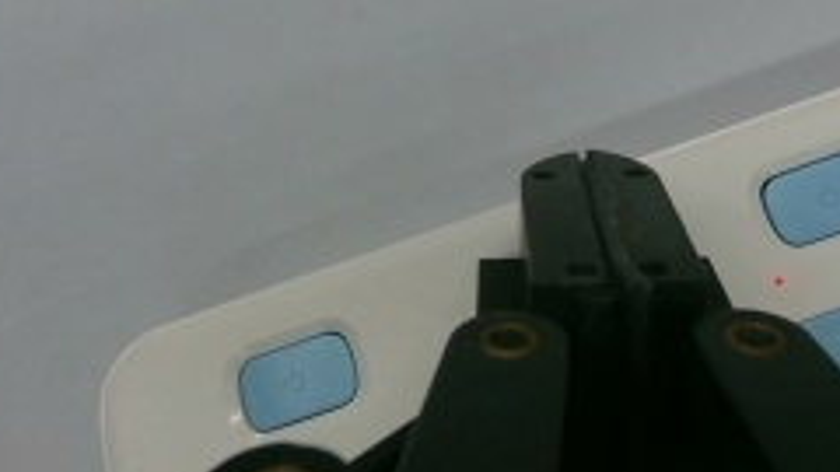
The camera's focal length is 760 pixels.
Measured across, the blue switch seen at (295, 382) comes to 11mm.
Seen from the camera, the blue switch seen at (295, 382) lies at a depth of 114mm.
